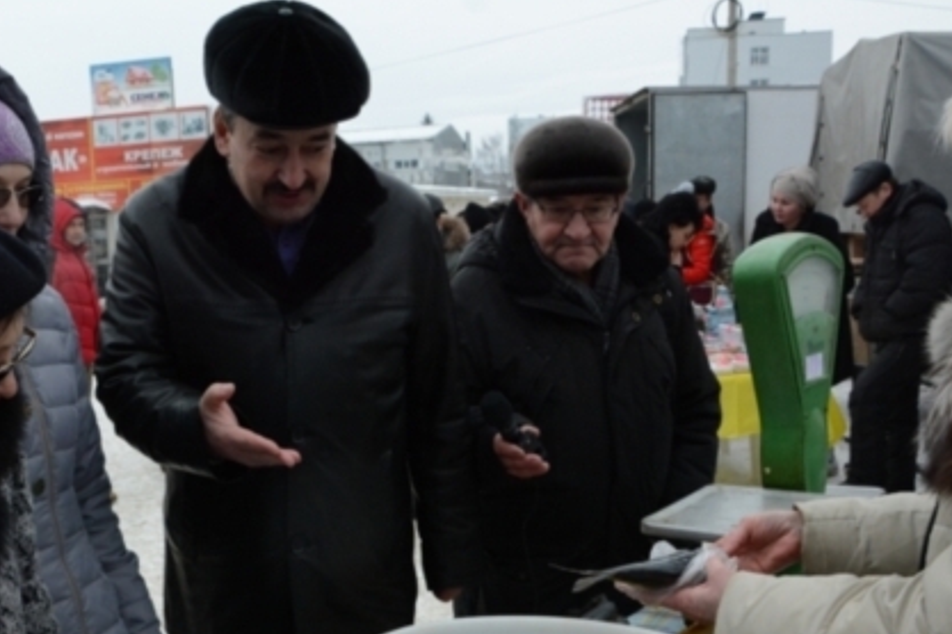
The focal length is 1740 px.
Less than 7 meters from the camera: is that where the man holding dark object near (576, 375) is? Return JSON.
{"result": true}
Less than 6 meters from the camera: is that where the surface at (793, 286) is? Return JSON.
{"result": true}
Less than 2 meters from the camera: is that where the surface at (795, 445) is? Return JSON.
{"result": false}
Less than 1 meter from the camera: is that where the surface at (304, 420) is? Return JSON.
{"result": false}
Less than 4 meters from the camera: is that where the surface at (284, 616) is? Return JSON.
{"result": true}
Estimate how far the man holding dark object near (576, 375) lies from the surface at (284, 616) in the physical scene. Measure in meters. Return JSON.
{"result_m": 0.72}
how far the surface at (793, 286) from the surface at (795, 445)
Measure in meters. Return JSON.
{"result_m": 0.30}
